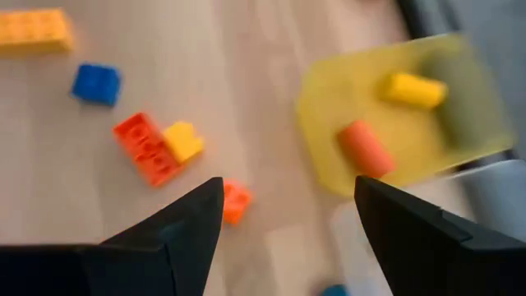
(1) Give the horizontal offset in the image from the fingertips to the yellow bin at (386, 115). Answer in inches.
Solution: right 5.4 inches
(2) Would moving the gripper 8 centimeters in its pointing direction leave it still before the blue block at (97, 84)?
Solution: yes
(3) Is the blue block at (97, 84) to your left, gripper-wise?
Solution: yes
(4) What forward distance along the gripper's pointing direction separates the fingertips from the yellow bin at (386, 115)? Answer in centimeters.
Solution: roughly 21.3 centimeters
